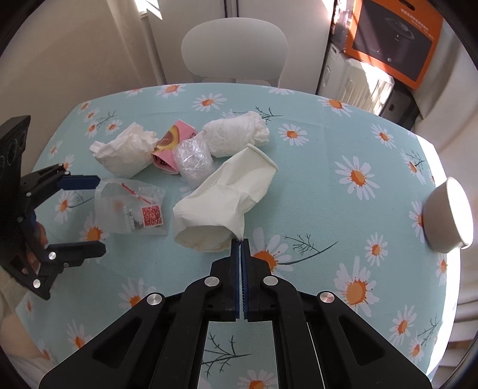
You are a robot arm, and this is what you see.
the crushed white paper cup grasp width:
0.044 metres
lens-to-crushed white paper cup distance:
0.131 metres
